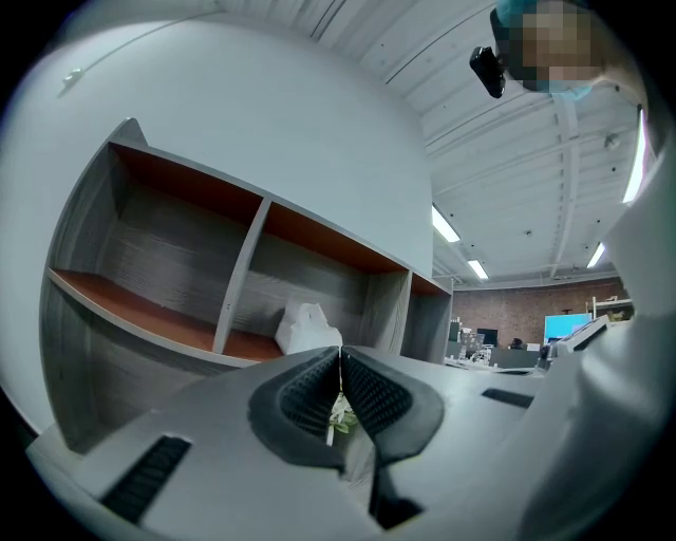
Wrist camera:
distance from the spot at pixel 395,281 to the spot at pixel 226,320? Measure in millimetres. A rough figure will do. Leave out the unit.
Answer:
327
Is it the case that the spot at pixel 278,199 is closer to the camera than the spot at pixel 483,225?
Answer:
yes
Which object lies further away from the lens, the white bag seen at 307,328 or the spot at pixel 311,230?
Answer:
spot at pixel 311,230
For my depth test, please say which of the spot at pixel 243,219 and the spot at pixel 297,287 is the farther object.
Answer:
spot at pixel 297,287
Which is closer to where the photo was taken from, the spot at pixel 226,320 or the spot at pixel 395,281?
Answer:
spot at pixel 226,320
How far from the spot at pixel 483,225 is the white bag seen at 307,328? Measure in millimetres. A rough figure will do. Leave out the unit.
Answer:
3221
